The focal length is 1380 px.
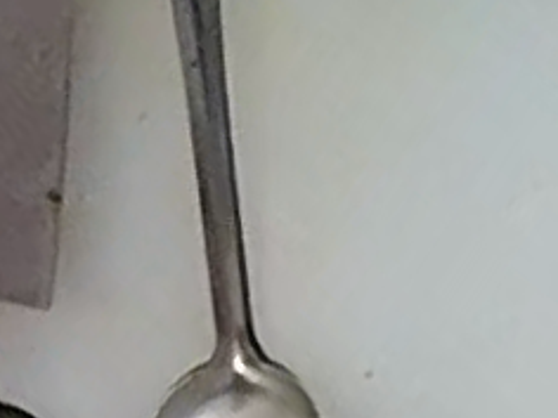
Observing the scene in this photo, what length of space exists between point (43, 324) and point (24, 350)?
0.059 feet

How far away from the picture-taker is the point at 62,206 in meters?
0.553

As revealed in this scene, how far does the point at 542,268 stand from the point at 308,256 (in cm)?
9.3

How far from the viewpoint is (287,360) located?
1.858 ft

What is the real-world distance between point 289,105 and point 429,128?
55 millimetres

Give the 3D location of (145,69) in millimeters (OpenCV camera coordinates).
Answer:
(-51, -53, 524)

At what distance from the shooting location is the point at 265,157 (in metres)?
0.535

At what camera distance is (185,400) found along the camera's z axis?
56.5 centimetres

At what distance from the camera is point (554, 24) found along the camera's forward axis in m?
0.507

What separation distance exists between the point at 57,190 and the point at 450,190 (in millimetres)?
156

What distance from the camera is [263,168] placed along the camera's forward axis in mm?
537

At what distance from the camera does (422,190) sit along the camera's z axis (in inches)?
21.27

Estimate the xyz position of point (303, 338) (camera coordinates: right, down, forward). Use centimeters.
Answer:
(1.0, 5.3, 56.3)

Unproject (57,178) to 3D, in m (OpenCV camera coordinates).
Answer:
(-0.088, -0.012, 0.548)

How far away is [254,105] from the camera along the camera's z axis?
529 mm

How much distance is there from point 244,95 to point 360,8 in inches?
2.23

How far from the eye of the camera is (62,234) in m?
0.561

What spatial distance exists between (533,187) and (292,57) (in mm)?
108

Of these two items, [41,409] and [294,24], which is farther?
[41,409]
